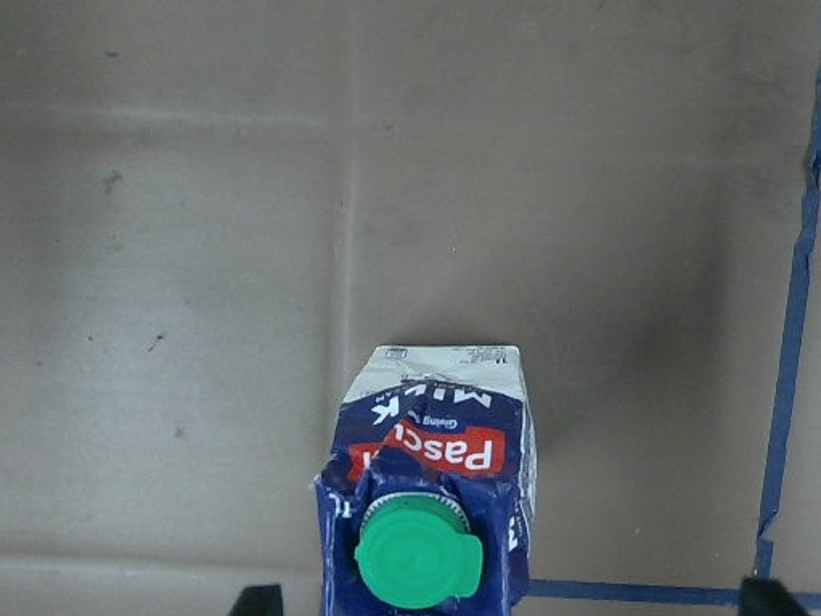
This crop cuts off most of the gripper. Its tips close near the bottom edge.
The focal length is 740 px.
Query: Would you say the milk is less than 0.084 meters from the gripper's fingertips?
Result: yes
